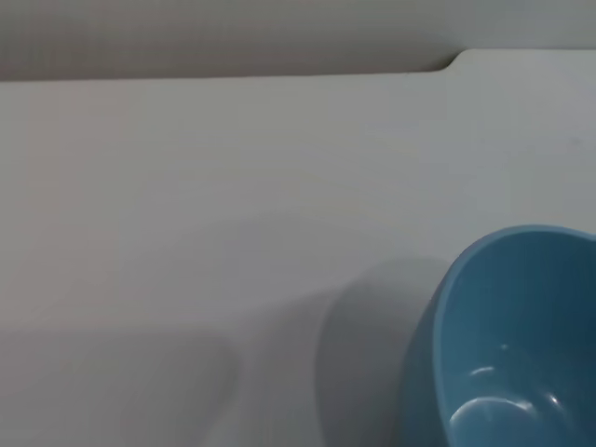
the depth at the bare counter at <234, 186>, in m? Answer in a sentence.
From the lens, the bare counter at <234, 186> is about 0.277 m away.
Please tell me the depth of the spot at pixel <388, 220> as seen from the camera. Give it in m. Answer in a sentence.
The estimated depth of the spot at pixel <388, 220> from the camera is 0.300 m.
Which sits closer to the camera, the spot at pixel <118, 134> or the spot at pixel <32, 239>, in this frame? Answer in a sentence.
For the spot at pixel <118, 134> versus the spot at pixel <32, 239>, closer to the camera is the spot at pixel <32, 239>.
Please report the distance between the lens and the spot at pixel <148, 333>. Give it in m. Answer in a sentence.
The distance between the camera and the spot at pixel <148, 333> comes out to 0.219 m.
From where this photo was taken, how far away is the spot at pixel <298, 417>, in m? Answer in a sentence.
The z-distance from the camera to the spot at pixel <298, 417> is 0.220 m.
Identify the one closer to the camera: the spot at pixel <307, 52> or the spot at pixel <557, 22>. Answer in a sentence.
Of the spot at pixel <557, 22> and the spot at pixel <307, 52>, the one nearer the lens is the spot at pixel <307, 52>.
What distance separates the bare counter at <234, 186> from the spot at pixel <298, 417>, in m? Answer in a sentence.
The distance from the bare counter at <234, 186> to the spot at pixel <298, 417> is 0.114 m.
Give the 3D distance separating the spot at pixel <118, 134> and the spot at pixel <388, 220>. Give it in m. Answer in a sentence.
The direct distance between the spot at pixel <118, 134> and the spot at pixel <388, 220> works out to 0.143 m.
